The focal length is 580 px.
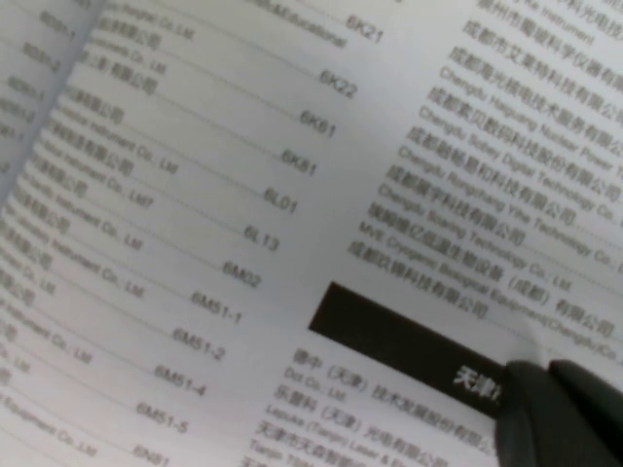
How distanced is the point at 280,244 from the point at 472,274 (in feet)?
0.131

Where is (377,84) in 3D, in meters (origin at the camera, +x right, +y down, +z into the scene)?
(0.014, -0.033, 0.118)

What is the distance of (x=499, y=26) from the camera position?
0.387 ft

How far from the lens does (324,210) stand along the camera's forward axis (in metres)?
0.120

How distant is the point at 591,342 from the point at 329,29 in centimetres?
8.3

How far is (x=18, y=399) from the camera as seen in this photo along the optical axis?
125 millimetres

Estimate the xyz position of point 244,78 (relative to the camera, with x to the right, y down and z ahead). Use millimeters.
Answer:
(-13, -35, 119)

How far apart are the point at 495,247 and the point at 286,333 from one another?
4.6 cm

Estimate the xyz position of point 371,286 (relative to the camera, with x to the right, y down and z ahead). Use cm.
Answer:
(1.3, 0.8, 12.0)

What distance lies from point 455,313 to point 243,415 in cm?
4.9

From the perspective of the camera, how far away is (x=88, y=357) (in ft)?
0.388

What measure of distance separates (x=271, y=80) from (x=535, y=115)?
0.177ft

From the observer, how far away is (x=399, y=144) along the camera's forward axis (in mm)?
119

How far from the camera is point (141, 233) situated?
120 millimetres

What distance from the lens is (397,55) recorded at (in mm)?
118

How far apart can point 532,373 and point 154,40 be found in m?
0.099

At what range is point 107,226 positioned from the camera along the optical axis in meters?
0.123

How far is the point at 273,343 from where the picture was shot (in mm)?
122
